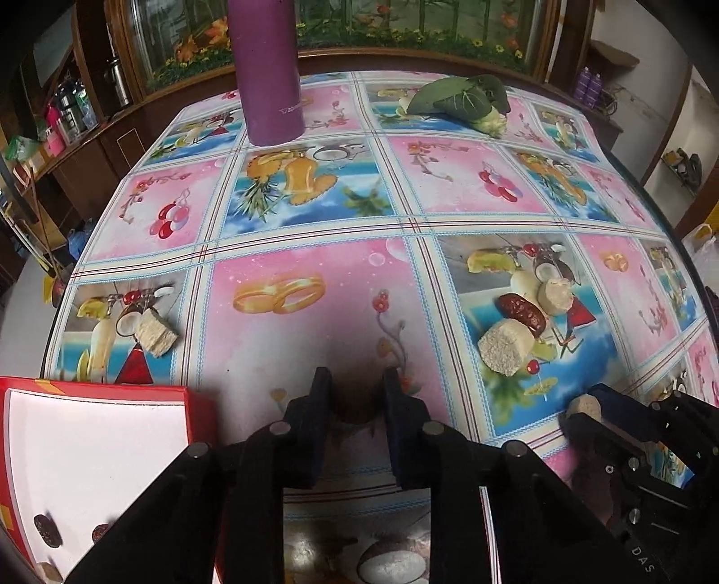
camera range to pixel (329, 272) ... 160 mm
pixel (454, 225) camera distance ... 180 mm
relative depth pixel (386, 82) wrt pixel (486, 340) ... 175 mm
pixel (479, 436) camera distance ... 113 mm
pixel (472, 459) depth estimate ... 63 mm
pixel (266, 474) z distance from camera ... 59 mm
